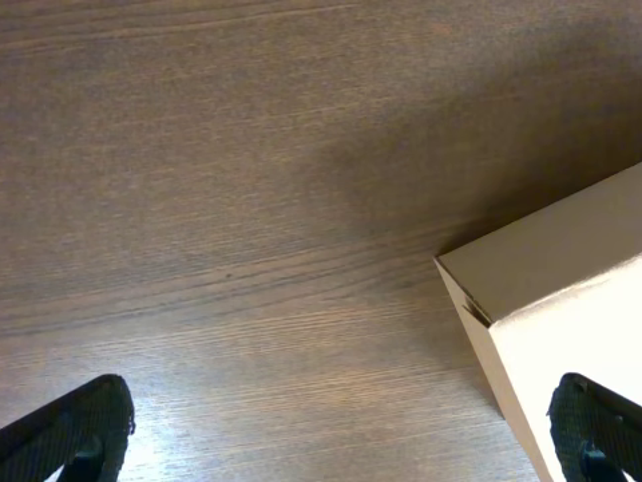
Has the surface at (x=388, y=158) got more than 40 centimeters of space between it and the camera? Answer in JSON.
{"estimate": false}
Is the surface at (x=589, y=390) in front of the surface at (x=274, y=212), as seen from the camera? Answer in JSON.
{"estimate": true}
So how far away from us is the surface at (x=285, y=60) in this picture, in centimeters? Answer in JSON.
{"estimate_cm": 25}
